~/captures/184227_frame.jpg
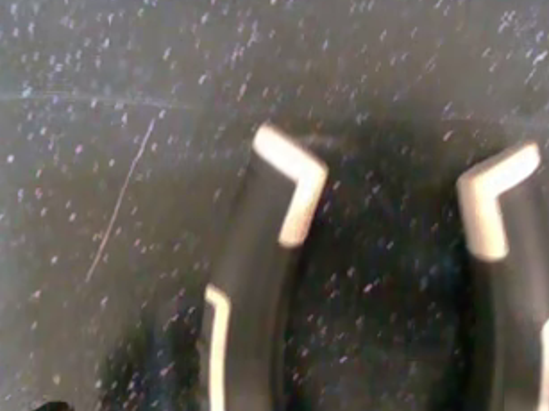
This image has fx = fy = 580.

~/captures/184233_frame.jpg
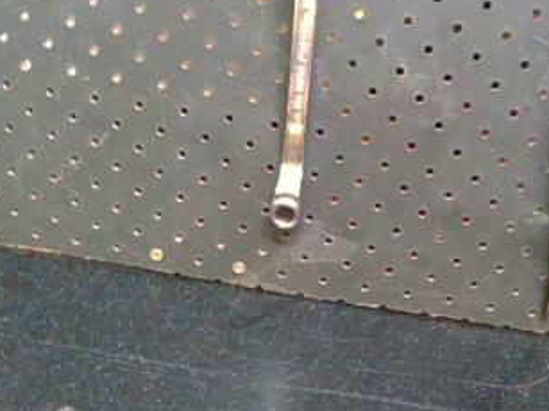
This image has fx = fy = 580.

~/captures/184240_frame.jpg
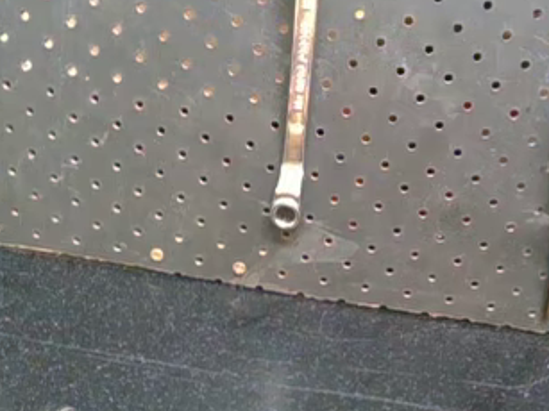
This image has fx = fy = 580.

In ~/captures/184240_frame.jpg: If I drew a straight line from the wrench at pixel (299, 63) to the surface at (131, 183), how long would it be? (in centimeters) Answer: 12.6
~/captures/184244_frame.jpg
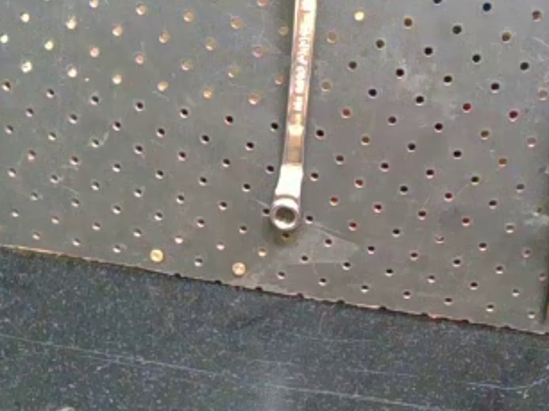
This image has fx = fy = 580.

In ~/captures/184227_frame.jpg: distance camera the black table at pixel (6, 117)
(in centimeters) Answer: 10.7
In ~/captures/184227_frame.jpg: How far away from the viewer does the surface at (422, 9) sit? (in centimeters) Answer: 9.7
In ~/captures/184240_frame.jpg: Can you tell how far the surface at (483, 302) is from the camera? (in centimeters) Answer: 34.0
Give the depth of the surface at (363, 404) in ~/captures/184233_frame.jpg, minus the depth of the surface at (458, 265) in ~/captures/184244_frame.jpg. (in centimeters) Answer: -4.6
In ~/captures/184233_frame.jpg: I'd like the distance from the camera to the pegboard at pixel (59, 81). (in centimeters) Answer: 34.8
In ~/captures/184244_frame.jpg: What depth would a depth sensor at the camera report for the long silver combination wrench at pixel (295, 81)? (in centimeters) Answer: 31.5
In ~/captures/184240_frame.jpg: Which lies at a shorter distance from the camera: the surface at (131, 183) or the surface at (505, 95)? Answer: surface at (505, 95)
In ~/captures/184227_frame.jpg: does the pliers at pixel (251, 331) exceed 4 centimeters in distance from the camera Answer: yes
